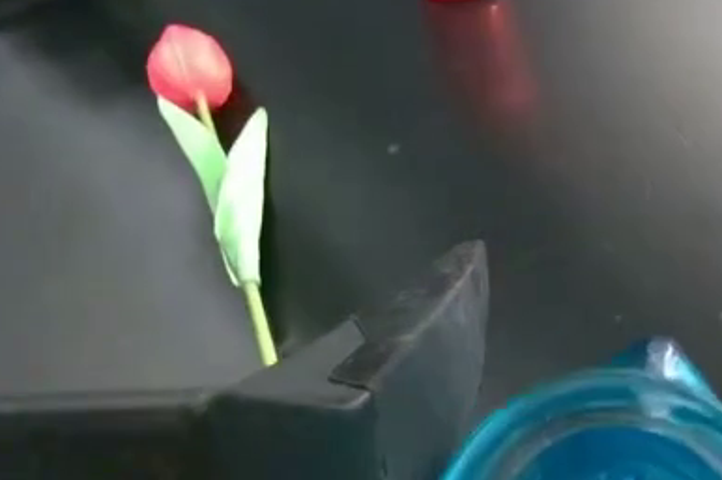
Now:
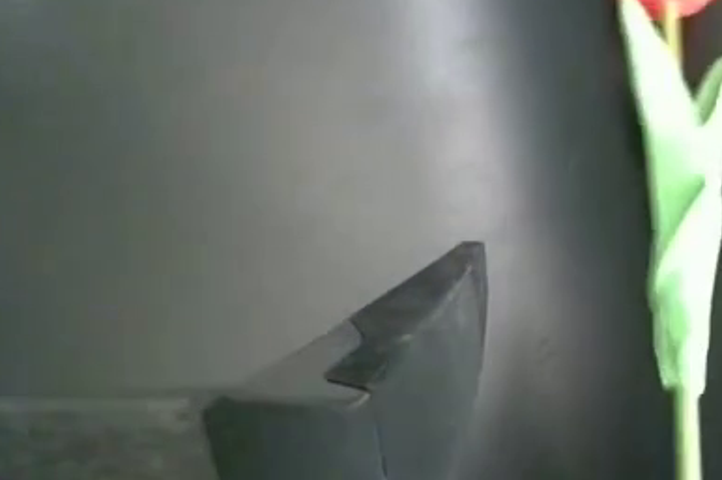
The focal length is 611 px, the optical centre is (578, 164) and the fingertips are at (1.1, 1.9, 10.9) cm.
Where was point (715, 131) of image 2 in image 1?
[251, 159]
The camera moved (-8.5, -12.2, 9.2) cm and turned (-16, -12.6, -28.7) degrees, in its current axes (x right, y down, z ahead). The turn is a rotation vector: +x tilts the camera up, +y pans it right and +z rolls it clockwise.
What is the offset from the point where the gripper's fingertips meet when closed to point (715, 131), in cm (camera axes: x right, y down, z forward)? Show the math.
In image 1: (251, 159)
Lens distortion: small
Without the rotation = (251, 159) rotated by (16, 12.6, 28.7) degrees = (469, -128)
Disparity in y = -128 - 131 = -259 px
Pixels from centre = -128 - 164 = -292 px
Depth = (focal length * move down - pixels from centre * move ahead) / disparity = (611 * (-12.2) - (-292) * 9.2) / (-259) = (-7454.2 - (-2686.4)) / (-259) = -4767.8 / (-259) = 18.4 cm
Right of the camera = (x - centre x) * depth / focal length = (715 - 578) * 18.4 / 611 = 4.1 cm
Down from the camera = (y - centre y) * depth / focal length = (131 - 164) * 18.4 / 611 = -1.0 cm
Offset = (right, down, depth) - fingertips = (4.1, -1.0, 18.4) - (1.1, 1.9, 10.9) = (3.0, -2.9, 7.5) cm
Between the fingers? no
